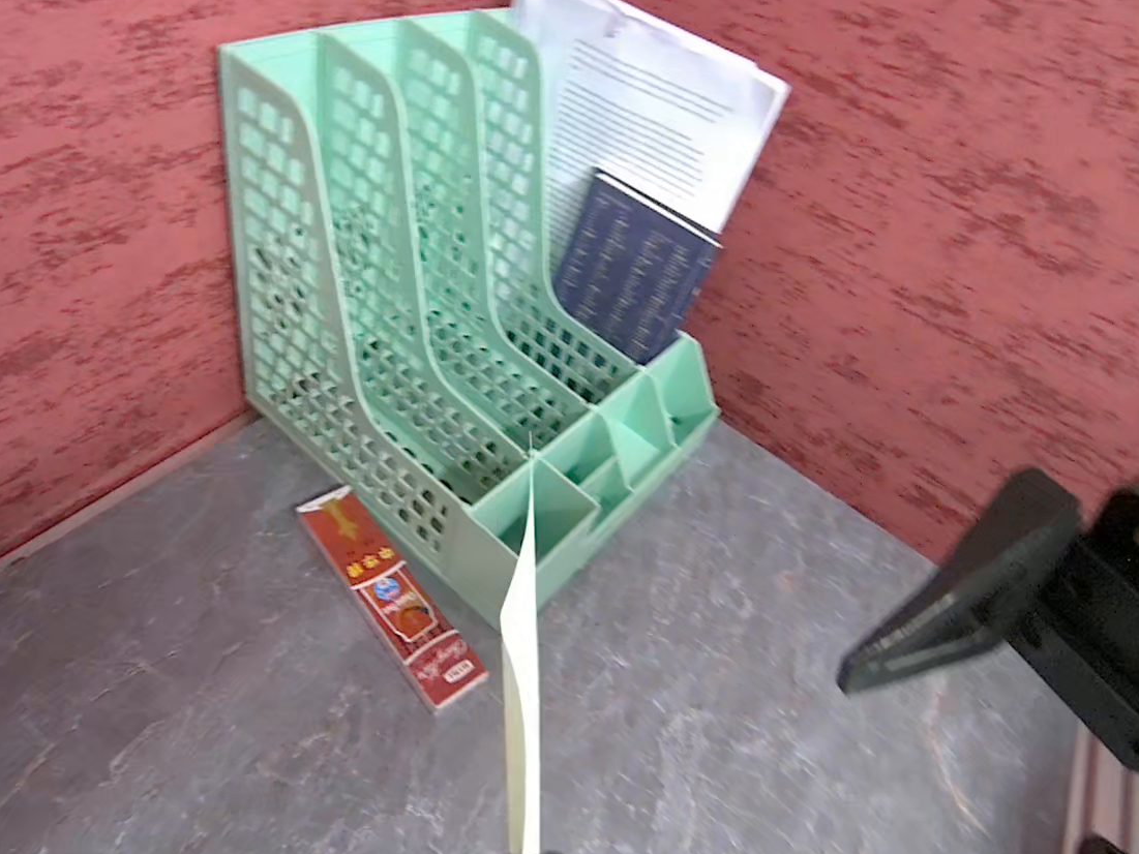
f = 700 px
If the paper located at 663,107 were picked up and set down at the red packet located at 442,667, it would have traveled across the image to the left.
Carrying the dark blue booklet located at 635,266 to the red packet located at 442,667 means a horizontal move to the left in the frame.
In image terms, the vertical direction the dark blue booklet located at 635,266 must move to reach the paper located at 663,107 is up.
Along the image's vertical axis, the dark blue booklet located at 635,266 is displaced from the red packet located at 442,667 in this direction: up.
